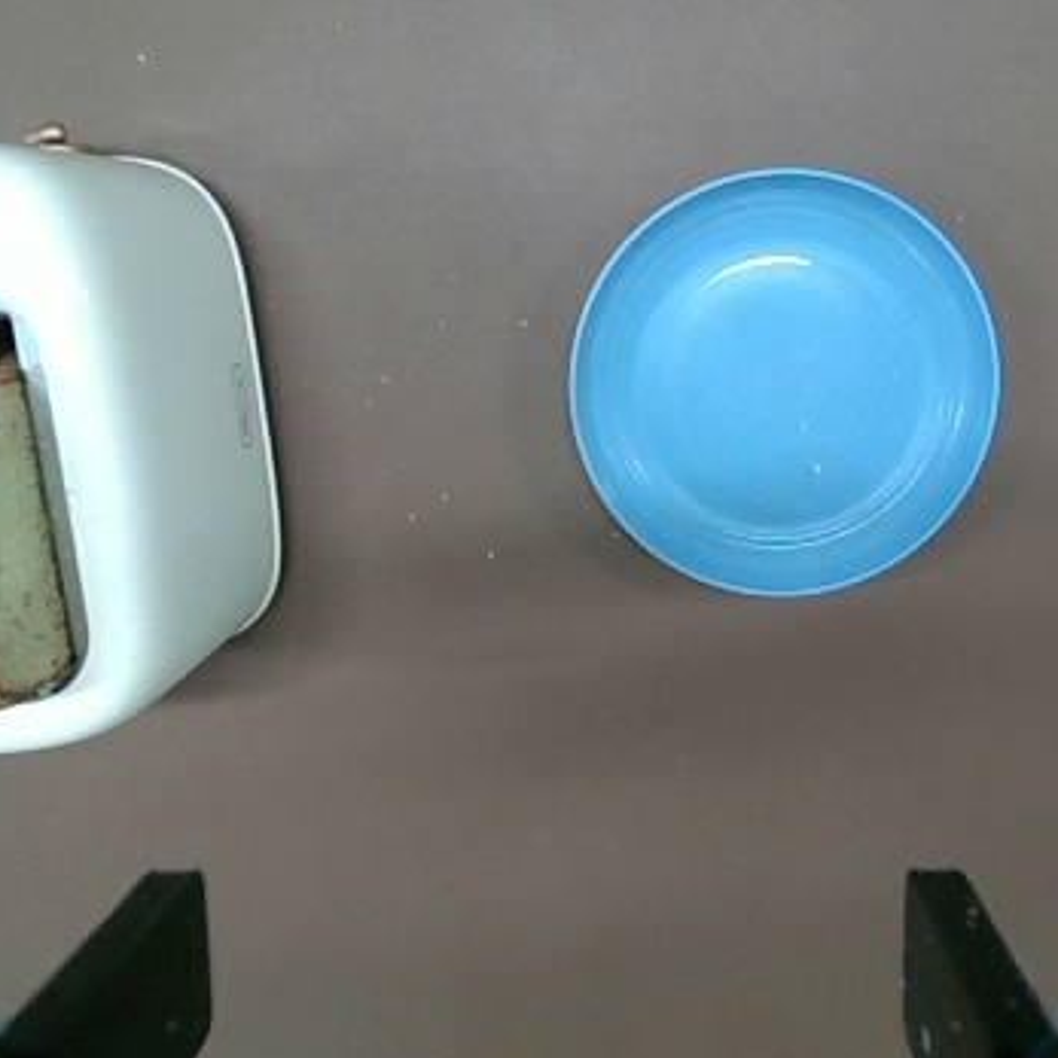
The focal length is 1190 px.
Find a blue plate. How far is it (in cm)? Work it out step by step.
Position in the image: (785, 352)
Edges: (571, 384), (998, 384)
Apparent span = 998 − 571 = 427 px
True span ≈ 19.9 cm
Distance = focal length × true span / apparent span = 1190 × 19.9 / 427 = 55.5 cm
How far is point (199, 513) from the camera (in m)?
0.473
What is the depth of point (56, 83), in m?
0.550
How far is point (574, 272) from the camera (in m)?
0.563
